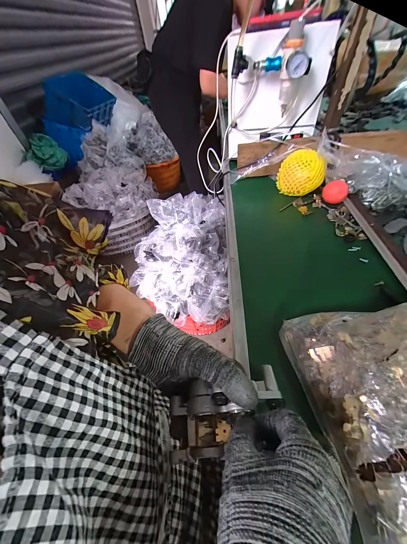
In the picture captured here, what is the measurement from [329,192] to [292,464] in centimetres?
50.8

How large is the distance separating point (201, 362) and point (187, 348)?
0.02 m

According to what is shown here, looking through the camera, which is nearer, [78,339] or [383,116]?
[78,339]

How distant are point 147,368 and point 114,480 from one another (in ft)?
0.26

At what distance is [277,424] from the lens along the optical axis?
17.0 centimetres

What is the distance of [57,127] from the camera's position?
1.86m

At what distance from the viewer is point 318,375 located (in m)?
0.23

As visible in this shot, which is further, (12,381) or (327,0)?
(327,0)

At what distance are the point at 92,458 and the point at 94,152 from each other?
1943 mm

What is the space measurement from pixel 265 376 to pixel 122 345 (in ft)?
0.52

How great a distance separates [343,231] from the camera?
16.89 inches

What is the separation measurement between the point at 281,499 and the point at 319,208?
0.51m

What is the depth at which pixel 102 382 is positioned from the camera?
17.2 cm

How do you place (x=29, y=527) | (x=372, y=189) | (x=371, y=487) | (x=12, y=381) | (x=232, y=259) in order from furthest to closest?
(x=372, y=189), (x=232, y=259), (x=371, y=487), (x=12, y=381), (x=29, y=527)

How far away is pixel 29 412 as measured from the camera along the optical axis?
0.12 m

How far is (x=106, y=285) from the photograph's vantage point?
0.26 meters

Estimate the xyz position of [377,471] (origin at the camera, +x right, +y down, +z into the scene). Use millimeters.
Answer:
(147, 168, 177)

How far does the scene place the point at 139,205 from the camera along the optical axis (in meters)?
1.30

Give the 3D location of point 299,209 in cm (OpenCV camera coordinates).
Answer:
(21.9, -14.3, 47.9)

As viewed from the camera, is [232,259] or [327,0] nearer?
[232,259]

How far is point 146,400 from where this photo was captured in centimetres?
21.3

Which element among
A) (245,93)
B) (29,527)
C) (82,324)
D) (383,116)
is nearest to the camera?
(29,527)

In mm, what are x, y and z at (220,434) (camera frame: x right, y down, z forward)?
(16, 155, 200)
